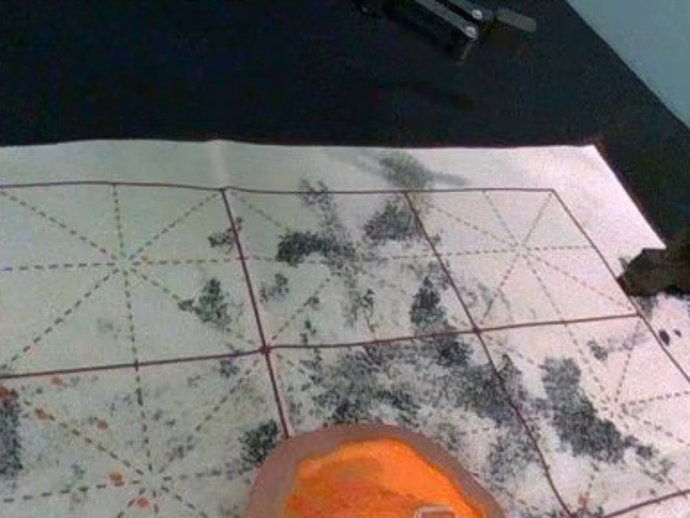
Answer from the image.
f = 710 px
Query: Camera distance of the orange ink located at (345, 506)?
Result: 22.9 centimeters
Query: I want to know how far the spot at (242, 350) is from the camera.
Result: 28.5 centimeters
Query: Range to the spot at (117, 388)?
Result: 26.1 centimeters
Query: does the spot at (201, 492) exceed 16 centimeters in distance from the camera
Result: yes
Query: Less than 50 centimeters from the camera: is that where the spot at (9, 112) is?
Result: yes
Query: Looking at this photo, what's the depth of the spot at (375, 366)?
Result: 29.3 centimeters
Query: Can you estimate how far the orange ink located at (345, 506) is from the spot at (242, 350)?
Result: 8.3 centimeters
